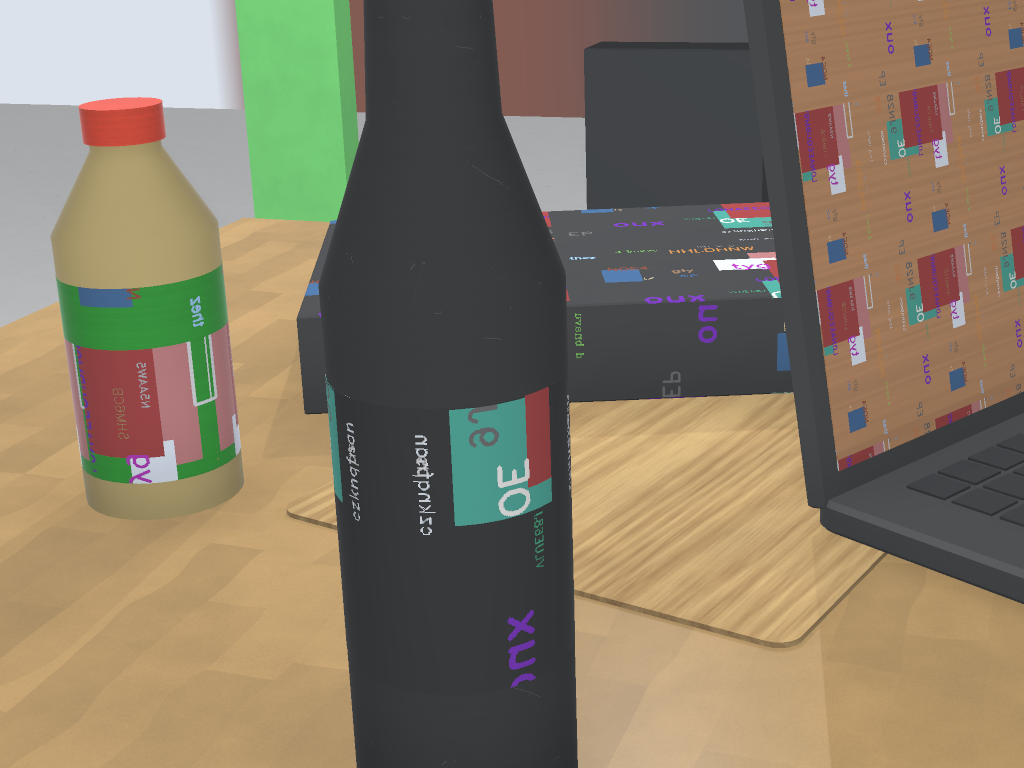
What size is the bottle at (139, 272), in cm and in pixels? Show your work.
True span ≈ 15.7 cm
Opposite edges: (117, 98), (171, 517)
Apparent span = √((171 - 117)² + (517 - 98)²) = 422 px
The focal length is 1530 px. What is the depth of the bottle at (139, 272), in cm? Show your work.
Depth = focal length × true span / apparent span = 1530 × 15.7 / 422 = 56.9 cm
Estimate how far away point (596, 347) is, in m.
0.674
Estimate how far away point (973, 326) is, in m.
0.593
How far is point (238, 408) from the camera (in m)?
0.698
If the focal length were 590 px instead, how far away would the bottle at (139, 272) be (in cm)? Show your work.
Depth = focal length × true span / apparent span = 590 × 15.7 / 422 = 22.0 cm
